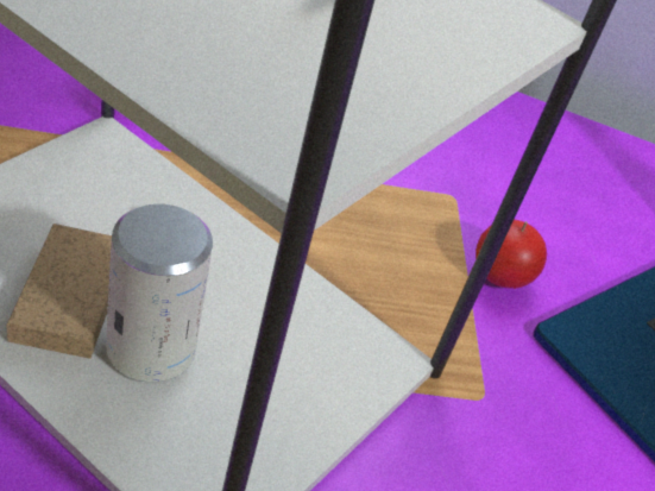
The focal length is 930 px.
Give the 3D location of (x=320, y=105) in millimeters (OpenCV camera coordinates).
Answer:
(-2, -48, 322)

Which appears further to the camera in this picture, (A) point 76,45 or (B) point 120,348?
(B) point 120,348

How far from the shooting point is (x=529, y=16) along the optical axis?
1.728 ft

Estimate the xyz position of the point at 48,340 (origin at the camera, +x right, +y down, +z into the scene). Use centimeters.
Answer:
(-20.1, 6.8, 66.8)

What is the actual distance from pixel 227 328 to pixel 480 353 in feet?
0.698

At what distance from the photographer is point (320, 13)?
48.3cm

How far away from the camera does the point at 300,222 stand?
35.9cm

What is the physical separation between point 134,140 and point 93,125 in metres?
0.042

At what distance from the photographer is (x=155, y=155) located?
853 millimetres

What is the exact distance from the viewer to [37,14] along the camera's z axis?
0.433m

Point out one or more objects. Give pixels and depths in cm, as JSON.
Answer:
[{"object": "can", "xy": [156, 291], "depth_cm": 60.3}, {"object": "box", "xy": [64, 294], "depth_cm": 68.9}]

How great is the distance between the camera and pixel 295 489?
63.7cm

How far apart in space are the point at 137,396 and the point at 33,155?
0.273 m

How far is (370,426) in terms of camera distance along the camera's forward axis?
68.7cm

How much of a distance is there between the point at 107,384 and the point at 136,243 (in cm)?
12.5

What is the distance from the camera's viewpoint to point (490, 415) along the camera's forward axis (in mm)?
731
